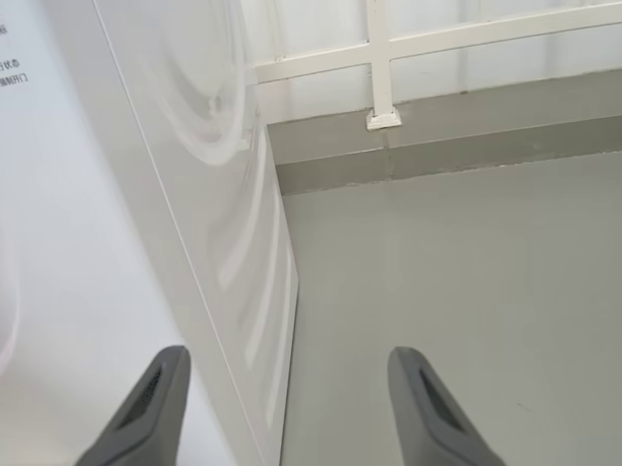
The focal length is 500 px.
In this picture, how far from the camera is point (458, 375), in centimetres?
Somewhere near 59.2 cm.
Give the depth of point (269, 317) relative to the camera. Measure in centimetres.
The depth is 54.7 cm.
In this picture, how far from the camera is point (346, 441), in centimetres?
Approximately 53.9 cm.
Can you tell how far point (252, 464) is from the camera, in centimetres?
The camera is 41.7 cm from point (252, 464).
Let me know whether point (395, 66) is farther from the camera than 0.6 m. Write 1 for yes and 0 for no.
1
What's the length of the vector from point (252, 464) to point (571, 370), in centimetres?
Straight line: 38.1 cm.
